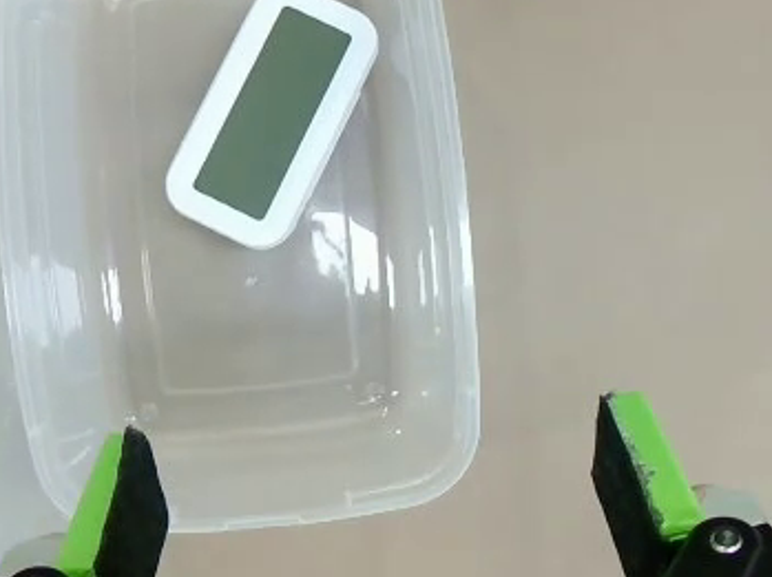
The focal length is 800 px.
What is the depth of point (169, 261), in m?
0.455
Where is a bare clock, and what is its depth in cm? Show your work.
Pixel: (273, 113)
Edges: (211, 84), (338, 148)
Size in the image = sqrt((338 - 211)**2 + (148 - 84)**2) = 142 px
True size ~ 7.5 cm
Distance = focal length * true size / size in the image = 800 * 7.5 / 142 = 42.3 cm
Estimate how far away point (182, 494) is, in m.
0.367
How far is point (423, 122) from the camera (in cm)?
38.0
